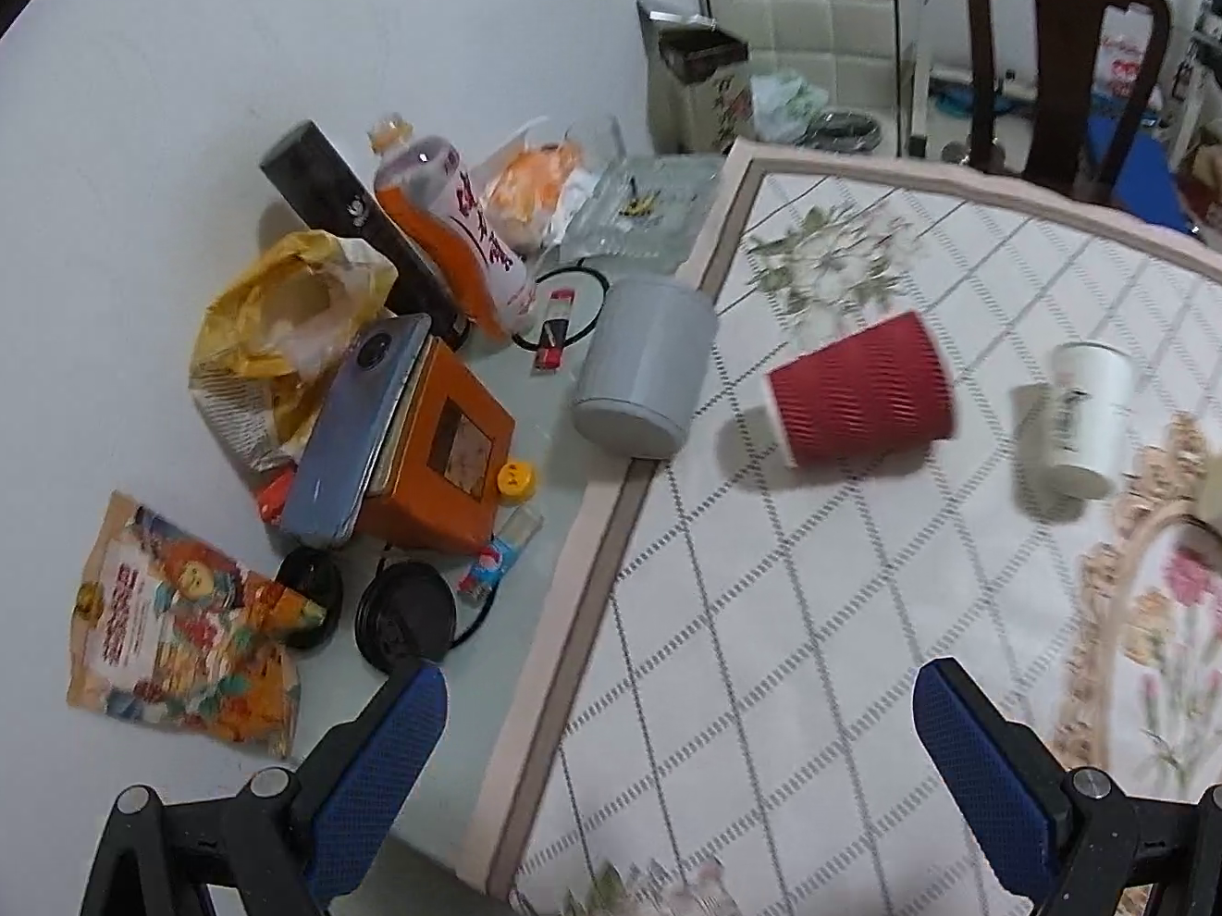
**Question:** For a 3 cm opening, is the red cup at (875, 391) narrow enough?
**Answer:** no

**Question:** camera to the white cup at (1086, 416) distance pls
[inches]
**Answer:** ~11.0 in

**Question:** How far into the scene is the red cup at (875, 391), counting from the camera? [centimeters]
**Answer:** ~30.3 cm

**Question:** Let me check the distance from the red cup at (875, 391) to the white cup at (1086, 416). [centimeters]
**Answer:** ~14.1 cm

